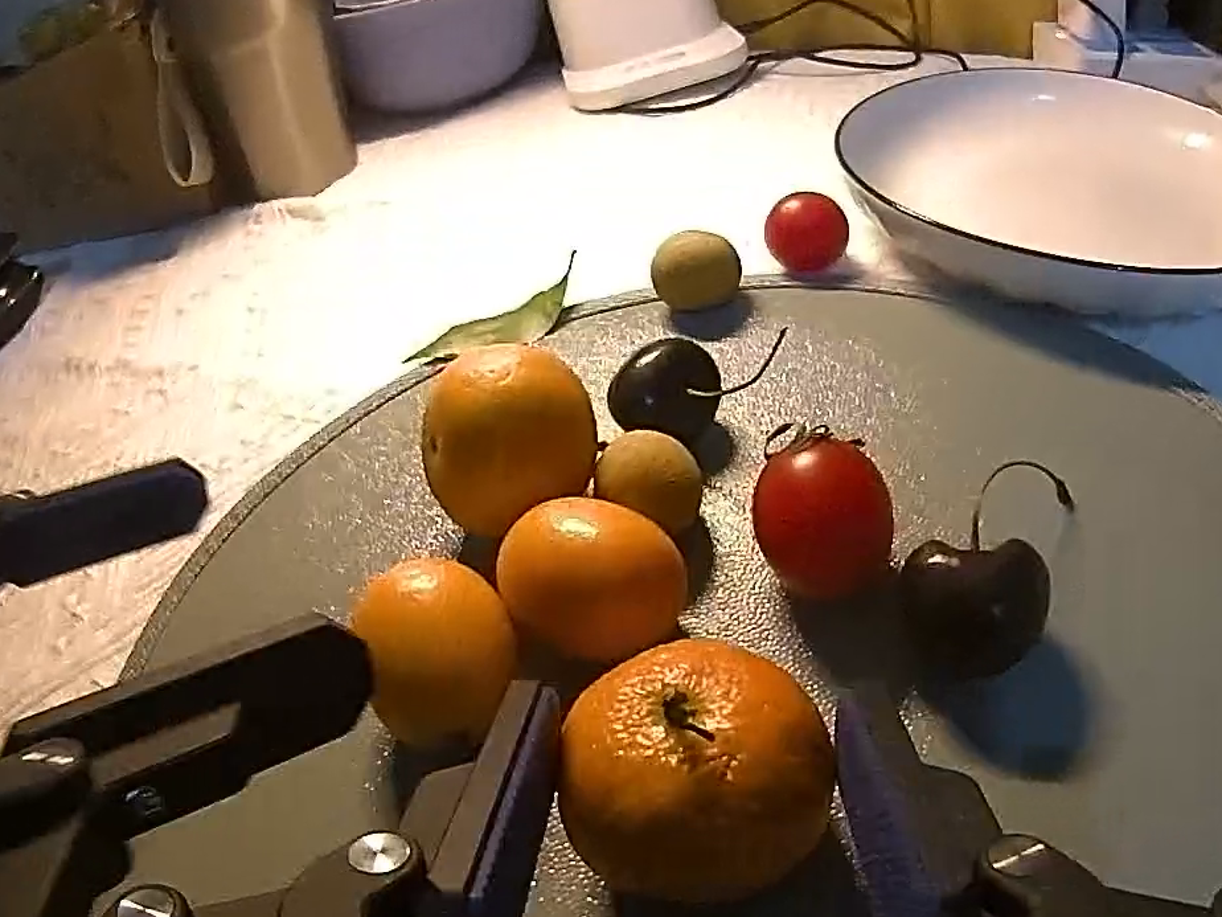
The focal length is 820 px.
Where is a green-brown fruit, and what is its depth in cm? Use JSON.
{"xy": [697, 270], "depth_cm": 23.4}
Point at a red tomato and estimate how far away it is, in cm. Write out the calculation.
Position in the image: (823, 512)
Opposite edges: (821, 425), (821, 600)
Size in pixels = 600 - 425 = 175 px
True size: about 3.5 cm
Distance from the camera = focal length * true size / size in pixels = 820 * 3.5 / 175 = 16.4 cm
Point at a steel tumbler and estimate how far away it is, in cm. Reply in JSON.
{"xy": [258, 58], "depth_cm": 31.9}
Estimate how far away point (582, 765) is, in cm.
11.2
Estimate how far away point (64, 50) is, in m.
0.312
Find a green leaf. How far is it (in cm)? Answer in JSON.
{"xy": [509, 316], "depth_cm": 26.1}
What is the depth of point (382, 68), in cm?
39.7
